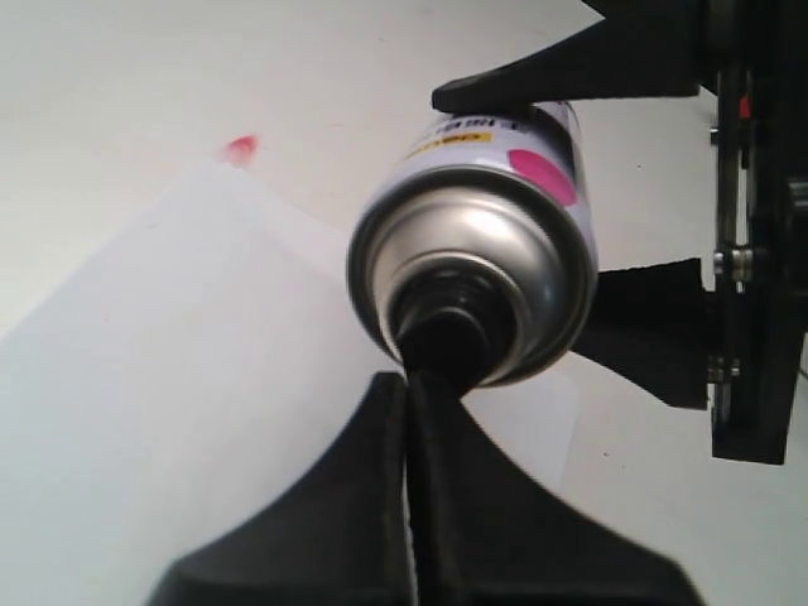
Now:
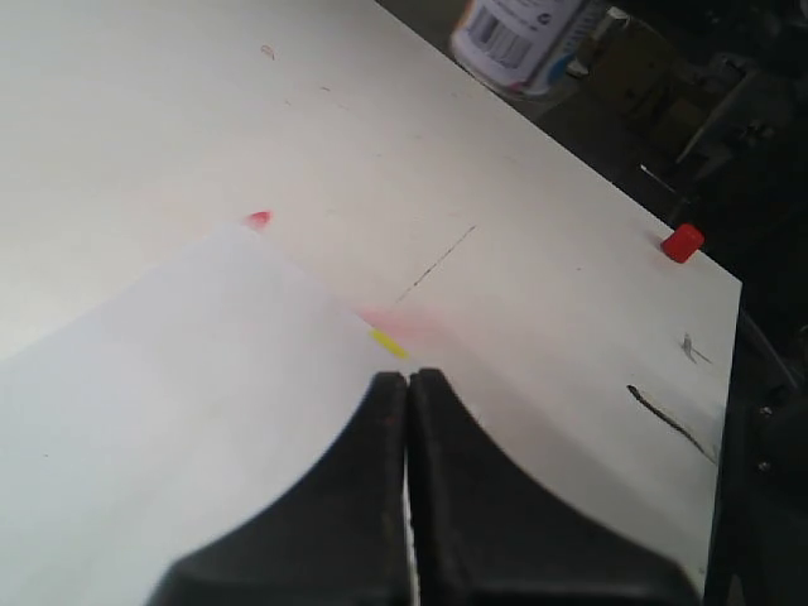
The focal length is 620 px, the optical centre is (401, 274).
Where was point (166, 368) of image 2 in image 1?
[144, 388]
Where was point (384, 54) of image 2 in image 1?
out of view
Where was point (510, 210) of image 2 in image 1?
hidden
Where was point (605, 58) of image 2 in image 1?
out of view
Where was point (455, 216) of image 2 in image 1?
hidden
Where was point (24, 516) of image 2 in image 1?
out of view
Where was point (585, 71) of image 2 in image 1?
out of view
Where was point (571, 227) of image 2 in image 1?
[621, 107]
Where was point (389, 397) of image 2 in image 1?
on the gripper
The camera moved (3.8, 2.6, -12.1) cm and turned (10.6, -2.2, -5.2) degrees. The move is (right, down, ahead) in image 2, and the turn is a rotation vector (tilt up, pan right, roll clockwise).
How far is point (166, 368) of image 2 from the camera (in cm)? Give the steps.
Match in image 1: (144, 388)
Lens distortion: small
With the camera's turn undone = (144, 388) rotated by (-10.6, 2.2, 5.2) degrees = (145, 485)
Disparity in y = 485 − 368 = 117 px
Pixels from centre = 485 − 274 = 211 px
Depth = (focal length × move down − pixels from centre × move ahead) / disparity = (620 × 2.6 − 211 × (-12.1)) / 117 = (1612 − (-2553.1)) / 117 = 4165.1 / 117 = 35.6 cm
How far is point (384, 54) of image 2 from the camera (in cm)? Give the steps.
Match in image 1: out of view, so can't triangulate
Estimated depth ≈ 76.5 cm
